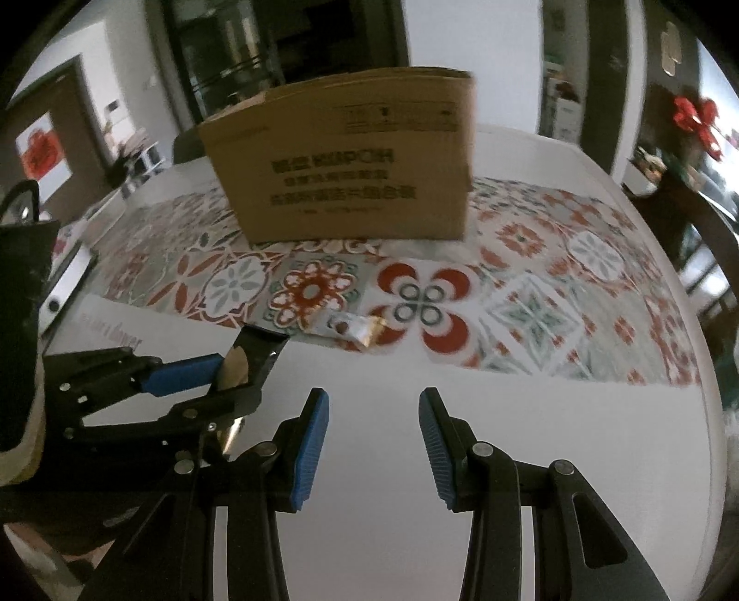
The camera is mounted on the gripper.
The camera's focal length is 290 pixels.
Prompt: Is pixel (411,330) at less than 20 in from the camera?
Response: Yes.

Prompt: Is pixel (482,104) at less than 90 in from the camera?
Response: Yes.

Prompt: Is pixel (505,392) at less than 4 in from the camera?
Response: No.

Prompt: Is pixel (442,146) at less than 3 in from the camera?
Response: No.

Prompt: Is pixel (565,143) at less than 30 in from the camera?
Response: Yes.

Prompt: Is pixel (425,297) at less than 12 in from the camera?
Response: Yes.

